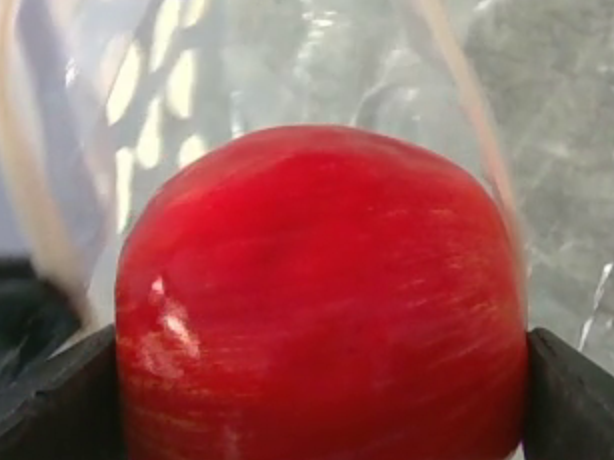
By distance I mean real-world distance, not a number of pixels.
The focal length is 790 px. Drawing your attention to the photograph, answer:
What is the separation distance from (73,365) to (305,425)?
3.7 centimetres

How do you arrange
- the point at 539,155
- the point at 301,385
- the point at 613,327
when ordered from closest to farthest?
the point at 301,385 < the point at 613,327 < the point at 539,155

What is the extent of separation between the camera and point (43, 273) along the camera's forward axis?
148 millimetres

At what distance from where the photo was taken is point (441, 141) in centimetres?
32.2

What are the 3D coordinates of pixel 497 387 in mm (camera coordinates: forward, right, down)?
(122, 30, 25)

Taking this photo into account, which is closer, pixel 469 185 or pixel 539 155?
pixel 469 185

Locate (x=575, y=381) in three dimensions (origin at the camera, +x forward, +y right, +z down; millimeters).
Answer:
(109, 38, 21)

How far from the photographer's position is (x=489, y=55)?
1.026ft

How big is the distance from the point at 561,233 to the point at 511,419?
176 millimetres

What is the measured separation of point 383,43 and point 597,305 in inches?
5.60

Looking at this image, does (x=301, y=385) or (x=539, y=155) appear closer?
(x=301, y=385)

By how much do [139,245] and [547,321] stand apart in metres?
0.211

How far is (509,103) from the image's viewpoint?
1.001ft

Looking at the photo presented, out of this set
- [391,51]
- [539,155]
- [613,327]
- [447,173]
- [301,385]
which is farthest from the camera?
[391,51]

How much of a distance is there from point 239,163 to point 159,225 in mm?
16

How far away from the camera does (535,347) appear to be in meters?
0.130

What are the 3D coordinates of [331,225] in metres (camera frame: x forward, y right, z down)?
(0.119, 0.004, -0.001)

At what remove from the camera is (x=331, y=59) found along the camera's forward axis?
13.99 inches

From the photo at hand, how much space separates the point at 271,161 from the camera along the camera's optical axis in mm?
128

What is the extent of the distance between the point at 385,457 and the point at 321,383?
0.049 feet

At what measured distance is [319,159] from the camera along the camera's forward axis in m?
0.128

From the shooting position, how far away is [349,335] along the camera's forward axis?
0.372 ft

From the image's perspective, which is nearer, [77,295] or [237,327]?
[237,327]
